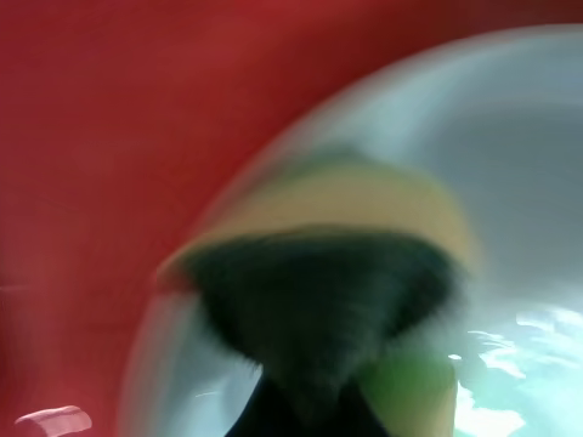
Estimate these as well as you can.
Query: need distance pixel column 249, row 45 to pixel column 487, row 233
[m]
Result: ~0.075 m
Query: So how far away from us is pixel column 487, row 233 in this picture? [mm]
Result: ~98 mm
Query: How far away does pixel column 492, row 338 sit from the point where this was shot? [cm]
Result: ~10.4 cm
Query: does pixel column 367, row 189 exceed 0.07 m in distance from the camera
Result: yes
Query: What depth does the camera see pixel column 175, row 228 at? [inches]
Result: ~3.8 in
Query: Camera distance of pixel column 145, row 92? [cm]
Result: ~9.3 cm
